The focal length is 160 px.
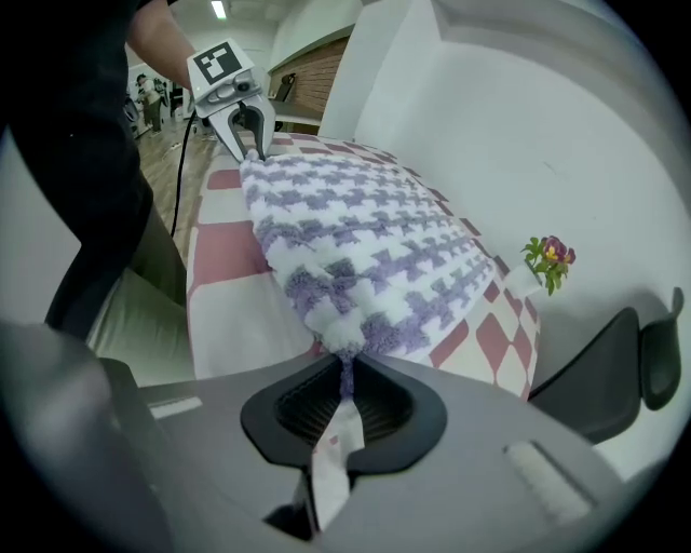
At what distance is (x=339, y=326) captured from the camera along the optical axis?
0.358 ft

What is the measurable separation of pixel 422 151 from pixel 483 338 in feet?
2.156

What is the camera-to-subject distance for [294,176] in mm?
195

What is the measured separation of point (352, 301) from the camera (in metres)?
0.126

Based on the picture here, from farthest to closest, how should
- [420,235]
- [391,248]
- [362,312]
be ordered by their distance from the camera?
[420,235], [391,248], [362,312]

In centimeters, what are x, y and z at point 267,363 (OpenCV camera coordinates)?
(-5.3, 6.0, 9.3)

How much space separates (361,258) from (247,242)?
0.357 feet

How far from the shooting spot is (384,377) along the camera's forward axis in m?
0.068

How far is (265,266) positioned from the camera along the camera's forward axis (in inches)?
5.22

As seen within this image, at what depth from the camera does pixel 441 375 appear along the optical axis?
0.209 feet

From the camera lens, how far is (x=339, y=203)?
18.4 cm

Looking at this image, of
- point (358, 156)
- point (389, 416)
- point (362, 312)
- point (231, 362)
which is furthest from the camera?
point (358, 156)

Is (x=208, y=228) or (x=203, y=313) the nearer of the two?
(x=203, y=313)

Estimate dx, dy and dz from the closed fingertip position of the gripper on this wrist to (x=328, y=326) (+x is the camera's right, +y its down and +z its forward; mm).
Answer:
(-6, -15, 4)

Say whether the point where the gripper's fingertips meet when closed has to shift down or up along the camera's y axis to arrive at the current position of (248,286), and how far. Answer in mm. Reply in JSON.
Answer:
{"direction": "up", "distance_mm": 42}

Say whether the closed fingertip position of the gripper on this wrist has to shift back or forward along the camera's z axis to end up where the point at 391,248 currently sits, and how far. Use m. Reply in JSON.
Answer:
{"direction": "forward", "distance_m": 0.056}

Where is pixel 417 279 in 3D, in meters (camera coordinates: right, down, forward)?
(0.070, 0.007, 0.153)

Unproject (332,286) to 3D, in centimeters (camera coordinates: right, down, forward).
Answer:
(-1.2, 1.1, 12.7)

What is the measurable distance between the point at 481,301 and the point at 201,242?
1.181 feet

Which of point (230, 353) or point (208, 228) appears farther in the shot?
point (208, 228)

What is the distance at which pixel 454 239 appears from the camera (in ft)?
0.751

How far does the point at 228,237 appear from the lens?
135 millimetres

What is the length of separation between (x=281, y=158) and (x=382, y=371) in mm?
295

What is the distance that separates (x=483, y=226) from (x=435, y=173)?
9.99 inches

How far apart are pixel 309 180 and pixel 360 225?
0.099 metres

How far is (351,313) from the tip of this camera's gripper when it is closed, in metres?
0.028

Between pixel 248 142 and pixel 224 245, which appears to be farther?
pixel 248 142
